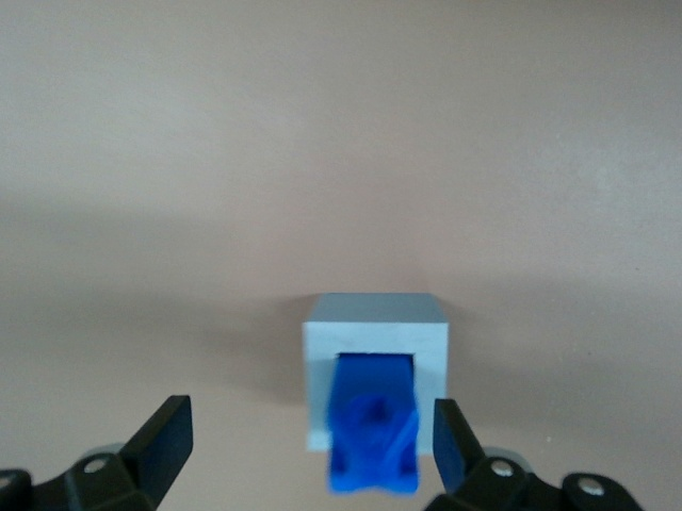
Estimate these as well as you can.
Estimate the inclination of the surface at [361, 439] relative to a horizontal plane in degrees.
25

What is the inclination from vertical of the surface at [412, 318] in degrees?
2

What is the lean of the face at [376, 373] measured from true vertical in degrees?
4

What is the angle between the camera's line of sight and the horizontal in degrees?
81

